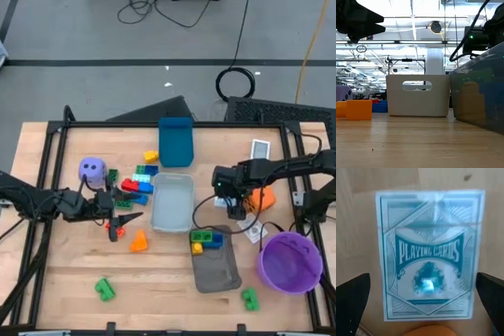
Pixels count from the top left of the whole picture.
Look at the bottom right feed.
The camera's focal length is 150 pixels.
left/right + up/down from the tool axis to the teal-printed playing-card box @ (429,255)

0.1 in to the right / 0.7 in up.

